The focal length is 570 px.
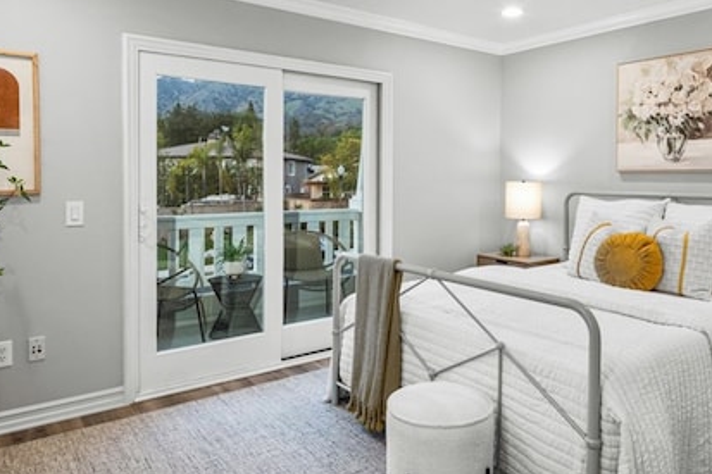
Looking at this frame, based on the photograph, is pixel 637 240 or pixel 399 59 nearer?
pixel 637 240

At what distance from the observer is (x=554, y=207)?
4.65m

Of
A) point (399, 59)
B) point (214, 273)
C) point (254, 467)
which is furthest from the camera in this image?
point (399, 59)

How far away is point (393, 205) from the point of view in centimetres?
444

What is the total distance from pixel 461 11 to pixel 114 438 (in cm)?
341

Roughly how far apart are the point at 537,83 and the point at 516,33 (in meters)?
0.47

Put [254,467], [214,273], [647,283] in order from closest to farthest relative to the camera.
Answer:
1. [254,467]
2. [647,283]
3. [214,273]

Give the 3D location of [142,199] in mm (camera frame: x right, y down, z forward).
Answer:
(-1231, -227, 3386)

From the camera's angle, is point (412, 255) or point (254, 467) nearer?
point (254, 467)

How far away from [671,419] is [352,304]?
167 centimetres

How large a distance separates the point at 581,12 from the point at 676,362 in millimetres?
2776

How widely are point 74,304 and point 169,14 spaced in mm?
1738

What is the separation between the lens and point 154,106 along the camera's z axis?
3381 mm

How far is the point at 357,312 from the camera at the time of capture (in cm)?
297

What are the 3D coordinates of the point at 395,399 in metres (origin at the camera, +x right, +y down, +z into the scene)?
(0.16, 0.62, 2.23)

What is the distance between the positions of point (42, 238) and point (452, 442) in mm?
2372

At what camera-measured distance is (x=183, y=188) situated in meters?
3.54

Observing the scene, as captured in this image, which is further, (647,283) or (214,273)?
(214,273)

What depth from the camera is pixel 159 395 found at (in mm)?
3533

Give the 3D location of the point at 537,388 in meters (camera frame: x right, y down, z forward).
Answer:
(0.67, 0.56, 2.11)

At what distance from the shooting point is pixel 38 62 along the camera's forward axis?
3037 mm

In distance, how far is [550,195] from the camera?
15.3 ft

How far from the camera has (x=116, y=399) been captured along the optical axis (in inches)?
134
